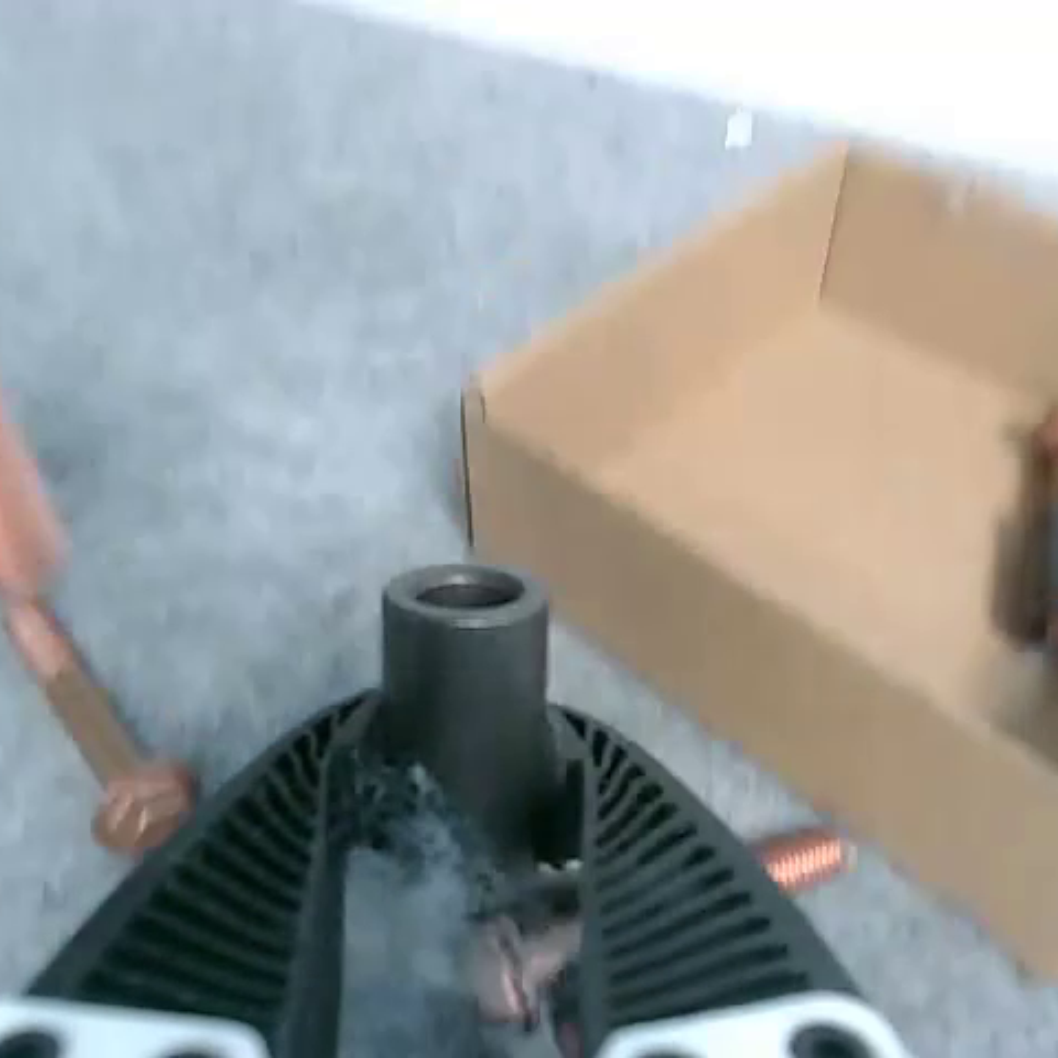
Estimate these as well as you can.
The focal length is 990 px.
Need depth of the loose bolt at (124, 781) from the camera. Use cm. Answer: 18 cm
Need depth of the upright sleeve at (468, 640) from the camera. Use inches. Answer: 4 in
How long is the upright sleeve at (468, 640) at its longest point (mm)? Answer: 31 mm
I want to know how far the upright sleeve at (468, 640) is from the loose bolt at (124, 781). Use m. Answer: 0.11 m
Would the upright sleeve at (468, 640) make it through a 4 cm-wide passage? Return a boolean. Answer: true
